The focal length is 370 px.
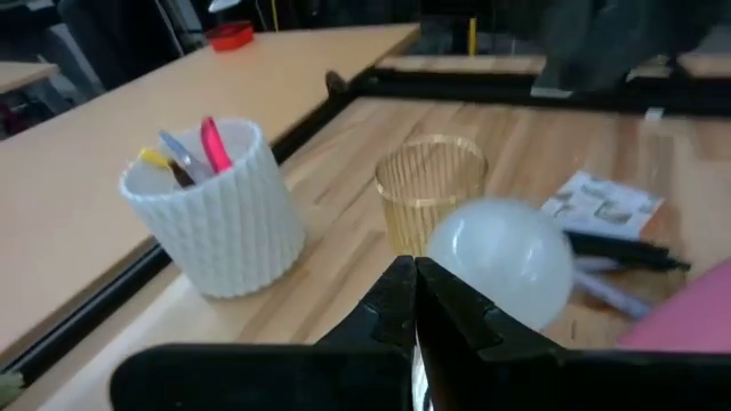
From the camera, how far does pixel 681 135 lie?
0.39 metres

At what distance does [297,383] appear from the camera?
0.03m

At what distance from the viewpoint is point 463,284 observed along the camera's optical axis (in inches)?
3.29

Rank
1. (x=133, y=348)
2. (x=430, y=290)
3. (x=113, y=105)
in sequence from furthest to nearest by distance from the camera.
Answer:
1. (x=113, y=105)
2. (x=133, y=348)
3. (x=430, y=290)

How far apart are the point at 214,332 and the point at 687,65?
645 mm

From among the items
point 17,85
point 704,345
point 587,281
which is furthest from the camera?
point 17,85

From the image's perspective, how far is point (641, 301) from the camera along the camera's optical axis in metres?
0.25

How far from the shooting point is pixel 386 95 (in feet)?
1.98

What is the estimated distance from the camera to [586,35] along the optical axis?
0.11 meters

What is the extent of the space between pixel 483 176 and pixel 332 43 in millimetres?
828

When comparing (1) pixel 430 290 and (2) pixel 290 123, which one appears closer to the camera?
(1) pixel 430 290

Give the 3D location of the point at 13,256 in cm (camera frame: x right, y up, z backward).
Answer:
(-43.8, -5.8, -45.1)

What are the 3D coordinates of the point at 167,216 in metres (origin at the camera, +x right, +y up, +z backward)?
(-0.143, -0.005, -0.261)

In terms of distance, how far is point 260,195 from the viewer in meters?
0.29

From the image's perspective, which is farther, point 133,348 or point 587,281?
point 133,348

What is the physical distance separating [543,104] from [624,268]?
274 millimetres

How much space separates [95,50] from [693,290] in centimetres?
185.5

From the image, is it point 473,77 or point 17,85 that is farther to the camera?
point 17,85

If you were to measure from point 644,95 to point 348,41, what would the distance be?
2.247 feet

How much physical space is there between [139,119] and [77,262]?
1.474 ft

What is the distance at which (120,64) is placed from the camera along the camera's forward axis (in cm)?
148.3

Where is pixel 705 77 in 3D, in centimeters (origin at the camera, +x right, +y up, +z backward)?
(40.1, 15.8, -43.7)

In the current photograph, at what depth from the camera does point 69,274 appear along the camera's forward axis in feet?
1.33
